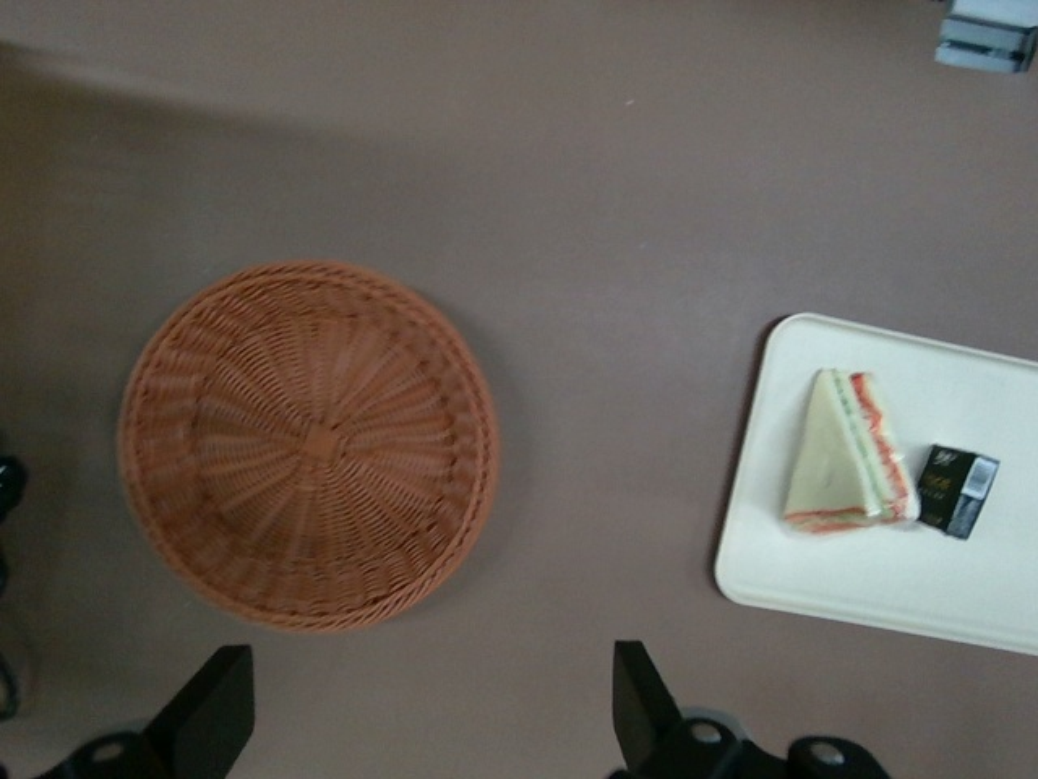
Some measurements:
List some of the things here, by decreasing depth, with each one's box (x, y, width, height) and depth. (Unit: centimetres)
- white rectangular tray: [715, 313, 323, 341]; 59.0 cm
- small black box: [918, 445, 81, 94]; 53.1 cm
- brown wicker basket: [118, 261, 380, 370]; 52.8 cm
- sandwich wedge: [785, 368, 135, 164]; 49.6 cm

